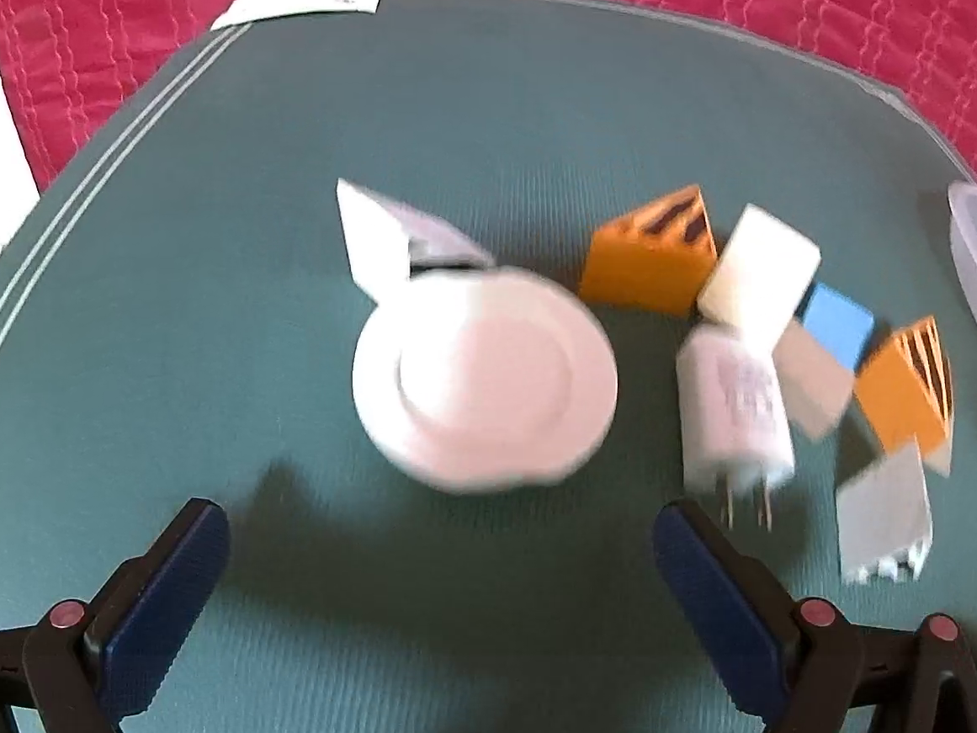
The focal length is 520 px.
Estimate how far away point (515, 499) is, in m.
0.131
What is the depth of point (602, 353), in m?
0.132
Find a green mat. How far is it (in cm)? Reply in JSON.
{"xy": [443, 687], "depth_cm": 10.2}
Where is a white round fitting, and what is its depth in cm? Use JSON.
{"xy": [485, 379], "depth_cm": 12.8}
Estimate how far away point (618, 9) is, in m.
0.388
